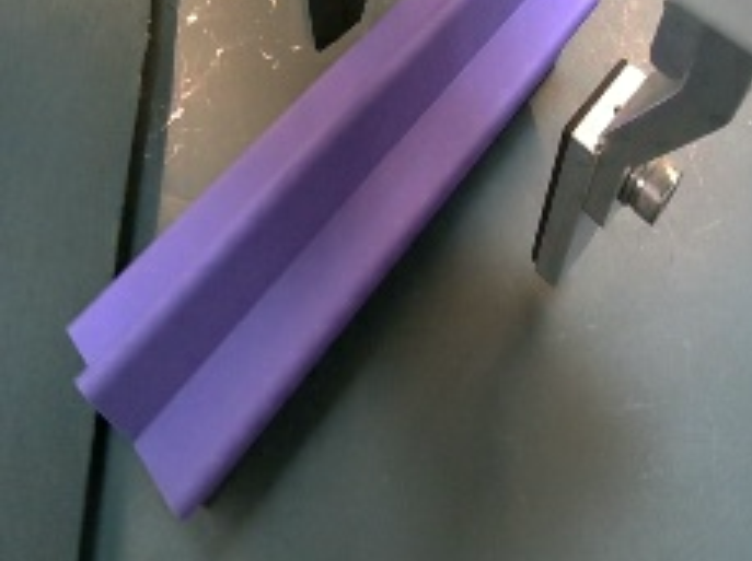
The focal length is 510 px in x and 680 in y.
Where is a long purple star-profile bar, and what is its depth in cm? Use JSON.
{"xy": [195, 349], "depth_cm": 10.8}
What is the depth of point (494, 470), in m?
0.126
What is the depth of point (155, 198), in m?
0.156
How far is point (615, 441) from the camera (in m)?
0.129
